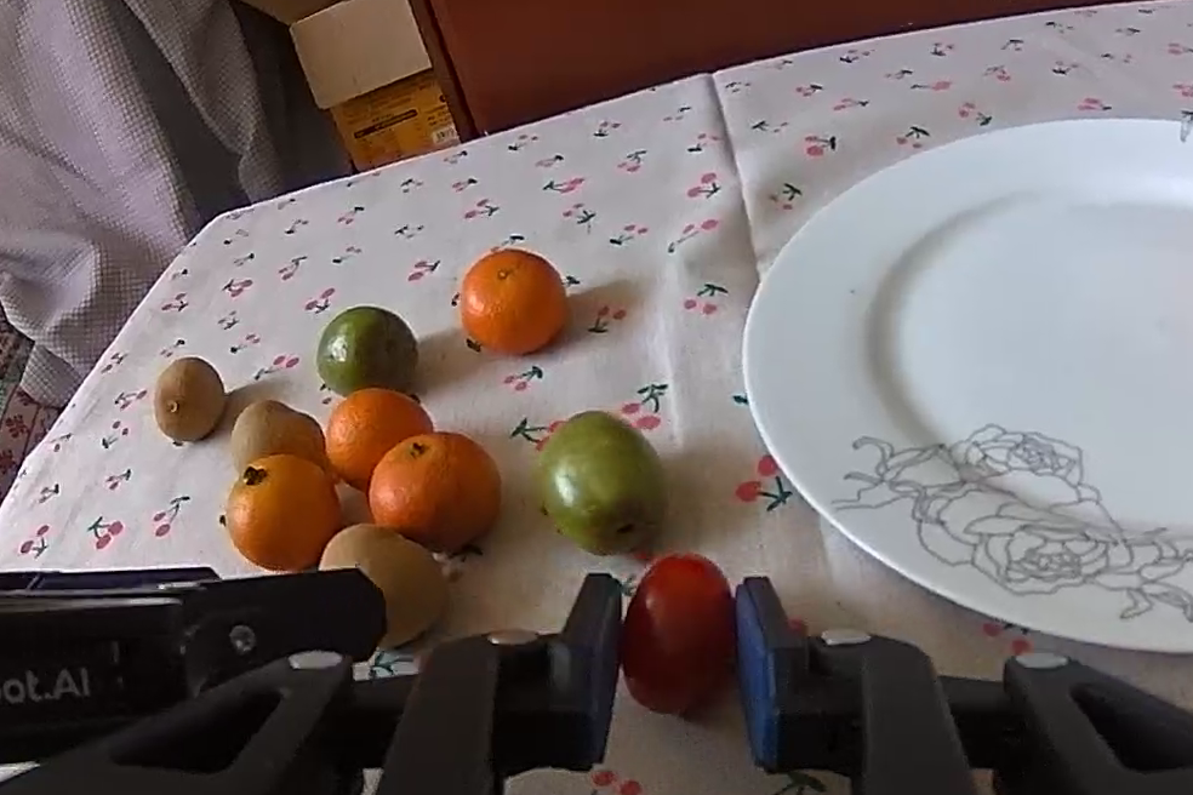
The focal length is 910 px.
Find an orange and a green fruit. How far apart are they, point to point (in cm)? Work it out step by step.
Orange: at (432, 491), depth ≈ 20.1 cm
Green fruit: at (600, 475), depth ≈ 19.1 cm
Gap in the image plane ≈ 4.0 cm
Depth gap = 20.1 − 19.1 = 1.0 cm
Distance = √(gap in the image plane² + depth gap²) = √(4.0² + 1.0²) = 4.1 cm
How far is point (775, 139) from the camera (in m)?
0.337
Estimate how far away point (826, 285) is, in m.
0.241
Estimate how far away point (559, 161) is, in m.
0.380
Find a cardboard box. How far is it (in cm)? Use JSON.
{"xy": [344, 15], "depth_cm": 55.4}
